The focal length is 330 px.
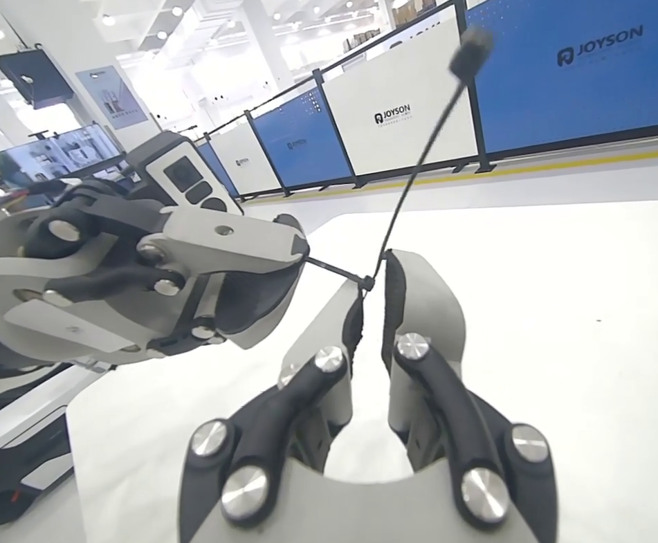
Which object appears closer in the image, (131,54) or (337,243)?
(337,243)

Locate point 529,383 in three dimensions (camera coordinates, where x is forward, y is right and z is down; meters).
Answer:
(0.215, 0.156, 0.086)

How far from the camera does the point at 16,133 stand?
4.449 m

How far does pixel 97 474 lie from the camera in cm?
34.1

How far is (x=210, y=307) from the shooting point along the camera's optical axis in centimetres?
19.4

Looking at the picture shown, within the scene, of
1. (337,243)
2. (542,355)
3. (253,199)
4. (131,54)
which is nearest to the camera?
(542,355)

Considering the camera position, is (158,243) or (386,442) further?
(386,442)

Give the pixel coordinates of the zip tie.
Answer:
[412,175]

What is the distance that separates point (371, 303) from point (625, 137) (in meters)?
2.274

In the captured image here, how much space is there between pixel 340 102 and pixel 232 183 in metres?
2.380

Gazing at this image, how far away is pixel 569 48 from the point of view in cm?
158.4

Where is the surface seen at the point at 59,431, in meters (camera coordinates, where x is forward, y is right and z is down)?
(1.379, -1.042, 0.634)

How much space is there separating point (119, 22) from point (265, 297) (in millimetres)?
7234

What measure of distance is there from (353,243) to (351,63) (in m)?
2.559

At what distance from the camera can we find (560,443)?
0.576ft

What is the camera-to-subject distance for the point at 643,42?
4.521 feet

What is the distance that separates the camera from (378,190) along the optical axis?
9.105 ft

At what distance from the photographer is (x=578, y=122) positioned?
68.35 inches
